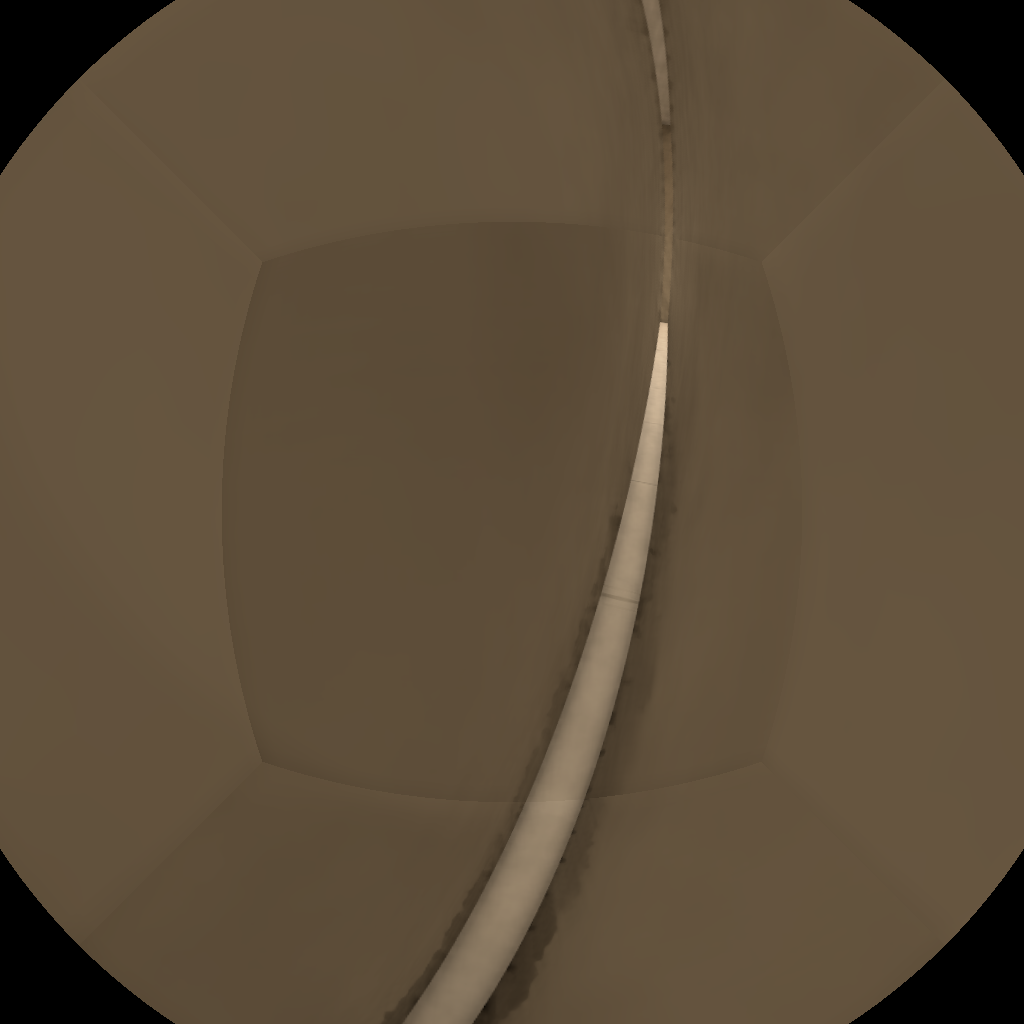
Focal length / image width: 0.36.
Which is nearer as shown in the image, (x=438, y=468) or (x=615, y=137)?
(x=438, y=468)

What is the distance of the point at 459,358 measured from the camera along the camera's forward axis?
0.083 m

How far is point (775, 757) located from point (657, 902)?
0.317 ft

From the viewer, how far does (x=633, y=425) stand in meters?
0.888

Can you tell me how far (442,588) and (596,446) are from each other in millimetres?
253

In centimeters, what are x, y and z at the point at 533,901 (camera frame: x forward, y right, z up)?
(40.9, 4.0, -72.2)

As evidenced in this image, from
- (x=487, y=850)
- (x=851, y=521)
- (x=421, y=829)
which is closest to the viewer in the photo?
(x=851, y=521)

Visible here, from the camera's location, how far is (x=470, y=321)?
83mm

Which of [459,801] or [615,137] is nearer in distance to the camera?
[459,801]

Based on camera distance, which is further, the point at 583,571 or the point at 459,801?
the point at 583,571

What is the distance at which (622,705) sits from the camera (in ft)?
1.870

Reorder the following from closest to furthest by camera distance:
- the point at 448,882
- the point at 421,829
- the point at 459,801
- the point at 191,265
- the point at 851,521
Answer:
the point at 191,265, the point at 851,521, the point at 421,829, the point at 459,801, the point at 448,882

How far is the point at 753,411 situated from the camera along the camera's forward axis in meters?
0.189

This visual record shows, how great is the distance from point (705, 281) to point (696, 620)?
518mm

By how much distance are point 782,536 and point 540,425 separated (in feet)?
0.370

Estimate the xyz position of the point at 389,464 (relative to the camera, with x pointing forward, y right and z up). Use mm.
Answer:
(68, -24, 9)

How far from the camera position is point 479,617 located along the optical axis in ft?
0.431

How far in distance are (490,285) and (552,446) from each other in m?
0.099

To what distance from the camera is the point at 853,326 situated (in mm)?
69

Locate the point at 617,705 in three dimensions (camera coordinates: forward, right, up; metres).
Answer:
(0.661, 0.215, -0.394)

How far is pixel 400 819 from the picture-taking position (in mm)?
96

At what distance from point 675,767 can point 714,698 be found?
0.056 m

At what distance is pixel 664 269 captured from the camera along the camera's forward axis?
3.977 m
